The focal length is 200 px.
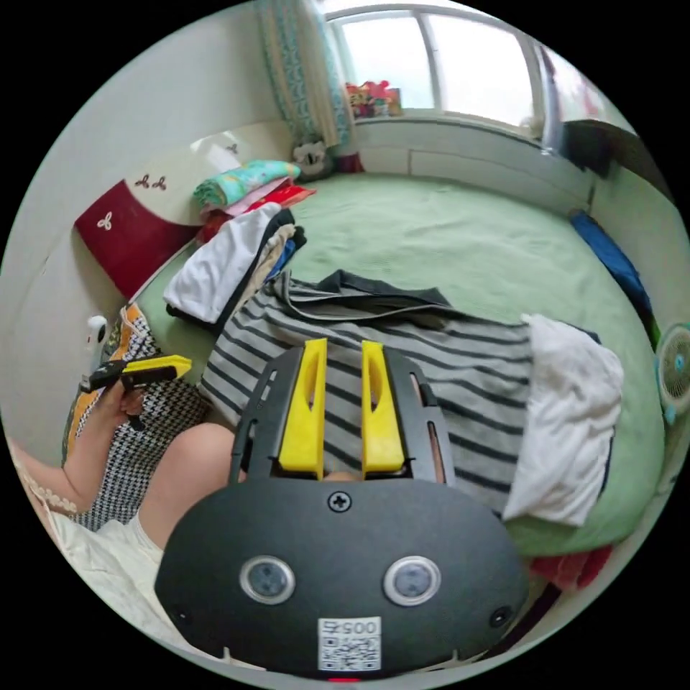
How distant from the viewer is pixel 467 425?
0.224 metres

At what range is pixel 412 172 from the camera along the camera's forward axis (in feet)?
3.530

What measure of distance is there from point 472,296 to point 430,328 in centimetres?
14.4

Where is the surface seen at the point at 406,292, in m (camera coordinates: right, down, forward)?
(0.116, -0.113, 0.383)

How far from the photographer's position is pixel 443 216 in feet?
2.018

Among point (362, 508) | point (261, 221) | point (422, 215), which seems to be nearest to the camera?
point (362, 508)

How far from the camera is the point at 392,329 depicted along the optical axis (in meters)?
0.334

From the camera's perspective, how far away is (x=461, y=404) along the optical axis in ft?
0.770

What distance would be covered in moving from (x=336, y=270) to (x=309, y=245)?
187 millimetres

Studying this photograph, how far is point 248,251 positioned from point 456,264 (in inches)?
20.27

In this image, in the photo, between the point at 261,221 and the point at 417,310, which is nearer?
the point at 417,310

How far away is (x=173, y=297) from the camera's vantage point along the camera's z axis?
39.6 centimetres

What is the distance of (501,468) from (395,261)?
46.9cm

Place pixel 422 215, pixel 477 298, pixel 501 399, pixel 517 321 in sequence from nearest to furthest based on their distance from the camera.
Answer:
pixel 501 399 → pixel 517 321 → pixel 477 298 → pixel 422 215

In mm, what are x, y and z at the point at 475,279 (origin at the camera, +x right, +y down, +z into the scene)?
(292, -160, 392)

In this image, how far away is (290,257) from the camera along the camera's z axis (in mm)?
536

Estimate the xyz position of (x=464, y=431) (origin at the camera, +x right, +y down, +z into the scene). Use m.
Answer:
(0.151, 0.106, 0.223)

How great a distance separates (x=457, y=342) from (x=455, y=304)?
98mm

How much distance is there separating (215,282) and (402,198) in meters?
0.883

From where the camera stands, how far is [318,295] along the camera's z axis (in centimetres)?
40.6

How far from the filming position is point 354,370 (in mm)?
294

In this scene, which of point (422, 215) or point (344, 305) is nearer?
point (344, 305)

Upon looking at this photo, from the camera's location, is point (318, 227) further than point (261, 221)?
Yes
